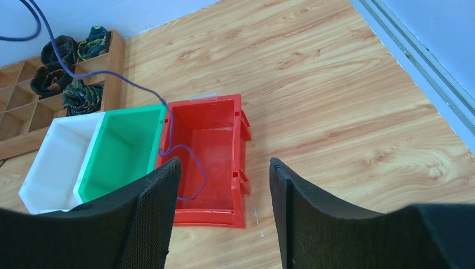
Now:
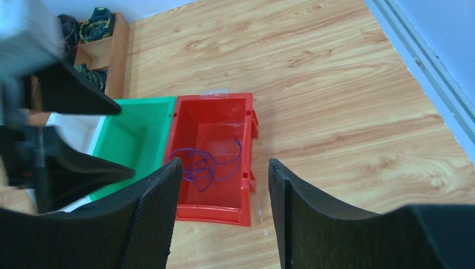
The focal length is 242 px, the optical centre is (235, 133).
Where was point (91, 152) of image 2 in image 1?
[86, 163]
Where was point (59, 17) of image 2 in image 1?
[58, 39]
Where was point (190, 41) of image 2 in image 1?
[183, 52]
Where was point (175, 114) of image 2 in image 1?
[166, 120]
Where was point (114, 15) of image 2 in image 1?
[110, 33]
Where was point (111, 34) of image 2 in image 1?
[107, 50]
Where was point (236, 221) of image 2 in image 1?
[230, 223]
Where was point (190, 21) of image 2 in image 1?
[183, 33]
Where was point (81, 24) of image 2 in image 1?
[79, 44]
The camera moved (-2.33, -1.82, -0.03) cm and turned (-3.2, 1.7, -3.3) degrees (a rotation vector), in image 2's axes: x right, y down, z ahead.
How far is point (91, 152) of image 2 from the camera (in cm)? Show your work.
In image 1: (86, 163)
Lens distortion: small
Corrected for the turn = (86, 163) rotated by (3.2, -1.7, 3.3) degrees = (75, 141)
Shift in x = 75 - 91 = -16 px
Pixels from centre = 75 - 235 = -160 px
Depth = (focal length * move right - pixels from centre * move ahead) / shift = (242 * (-2.33) - (-160) * (-0.03)) / (-16) = (-563.86 - 4.8) / (-16) = -568.66 / (-16) = 35.5 cm
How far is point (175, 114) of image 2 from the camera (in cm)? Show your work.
In image 1: (166, 120)
Lens distortion: small
Corrected for the turn = (166, 120) rotated by (3.2, -1.7, 3.3) degrees = (159, 102)
Shift in x = 159 - 175 = -16 px
Pixels from centre = 159 - 235 = -76 px
Depth = (focal length * move right - pixels from centre * move ahead) / shift = (242 * (-2.33) - (-76) * (-0.03)) / (-16) = (-563.86 - 2.28) / (-16) = -566.14 / (-16) = 35.4 cm
